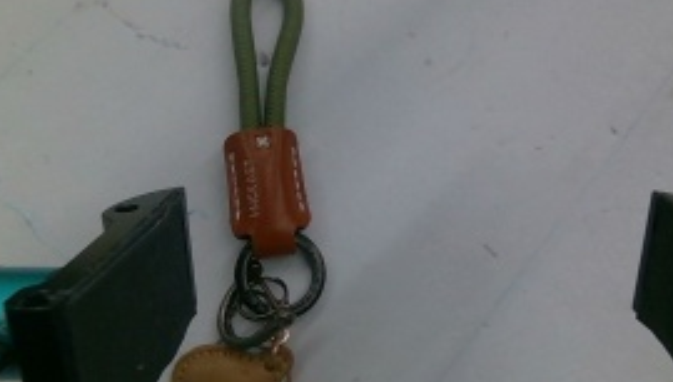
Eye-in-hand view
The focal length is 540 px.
What is the true 3D distance from the spot at (671, 26) to the keychain near (262, 265)? Answer "absent" if you can't see it.
About 181 millimeters.
camera to the spot at (41, 178) distance pls
About 182 millimeters.
